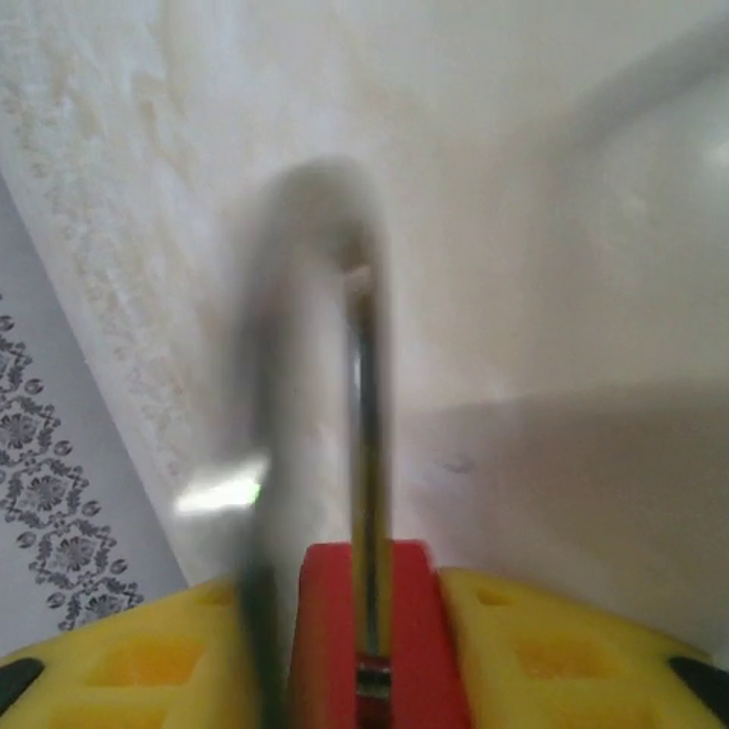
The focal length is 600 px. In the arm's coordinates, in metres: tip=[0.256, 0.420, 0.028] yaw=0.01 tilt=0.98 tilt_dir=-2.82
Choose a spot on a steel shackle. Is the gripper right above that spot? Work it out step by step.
Steel shackle: pixel (368, 395)
Going straight down, the gripper lands at: (444, 537)
Error right in the picture ≈ -0.022 m
Error up in the picture ≈ 0.017 m
Picture right, in the arm's axes = (cos(yaw), sin(yaw)) = (cos(0.01), sin(0.01)) = (1.000, 0.010)
Picture up, in the arm's axes = (-sin(yaw), cos(yaw)) = (-0.010, 1.000)
Move = error right · picture right + error up · picture up = -0.022 · (1.000, 0.010) + 0.017 · (-0.010, 1.000) = (-0.022, 0.017) m
Goal = tip + move = (0.256, 0.420) + (-0.022, 0.017) = (0.234, 0.437) m
Distance to move = √((-0.022)² + 0.017²) = 0.028 m
Lined up (within 0.02 m)? 0.028 ≥ 0.02, so no
